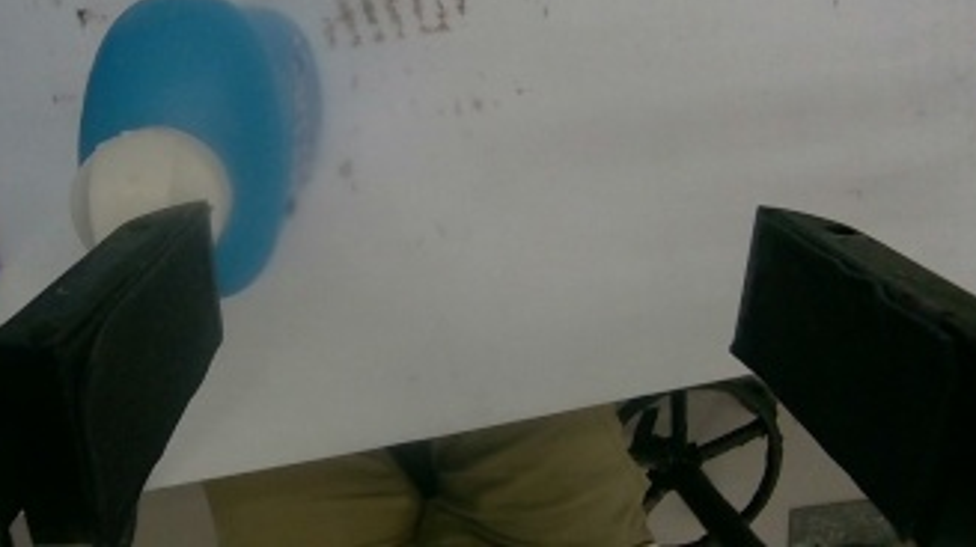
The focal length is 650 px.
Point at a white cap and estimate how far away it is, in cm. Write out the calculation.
Location: (191, 153)
Edge pixels: (73, 192), (227, 178)
Size in pixels = sqrt((227 - 73)^2 + (192 - 178)^2) = 155 px
Real size: about 3.2 cm
Depth = focal length * real size / size in pixels = 650 * 3.2 / 155 = 13.4 cm
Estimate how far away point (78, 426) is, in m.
0.062
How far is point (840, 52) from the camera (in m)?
0.339
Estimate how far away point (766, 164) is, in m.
0.351
